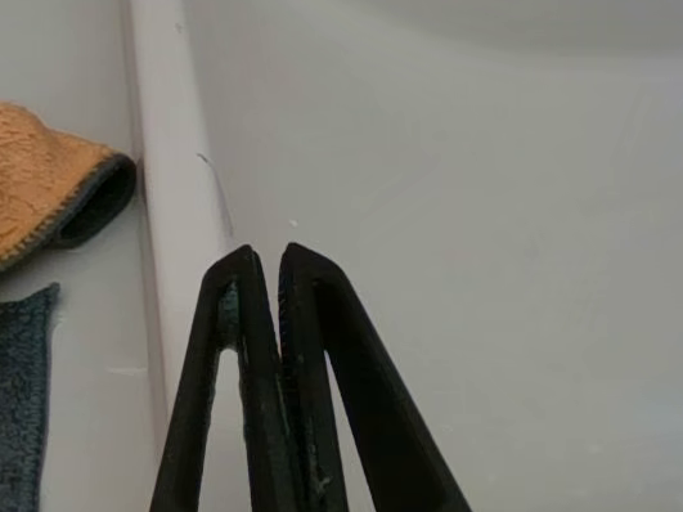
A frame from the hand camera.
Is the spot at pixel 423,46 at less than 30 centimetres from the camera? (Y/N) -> N
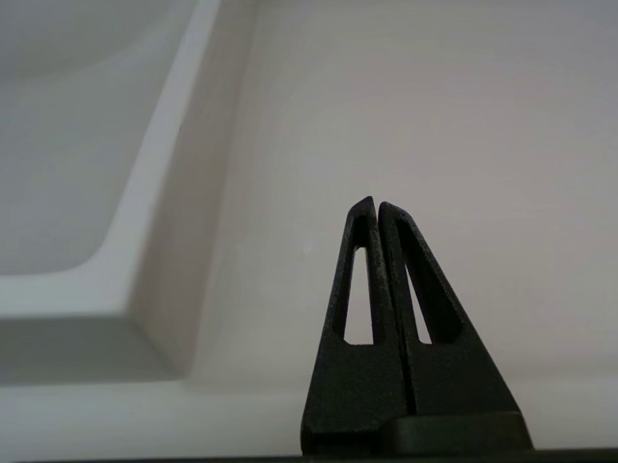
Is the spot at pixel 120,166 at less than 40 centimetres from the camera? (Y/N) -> Y
